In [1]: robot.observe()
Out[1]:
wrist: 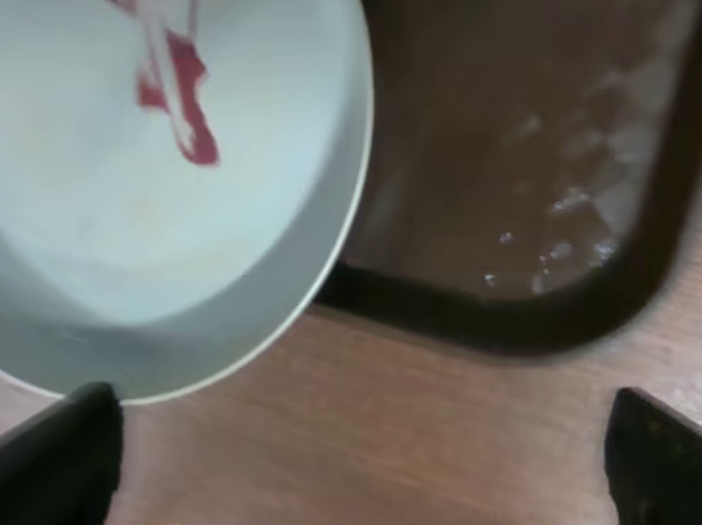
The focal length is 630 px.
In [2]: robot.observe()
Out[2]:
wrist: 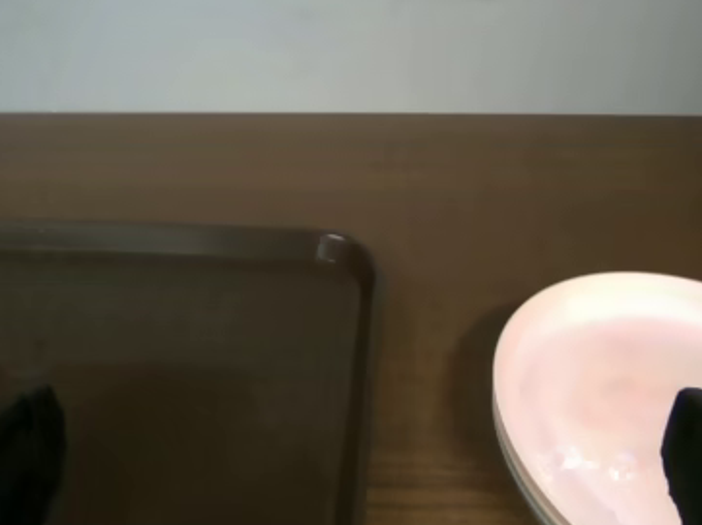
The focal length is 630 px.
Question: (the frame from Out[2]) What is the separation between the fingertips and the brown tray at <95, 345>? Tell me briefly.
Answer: Looks like 29.3 cm.

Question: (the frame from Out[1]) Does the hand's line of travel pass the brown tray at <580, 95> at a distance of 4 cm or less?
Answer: No.

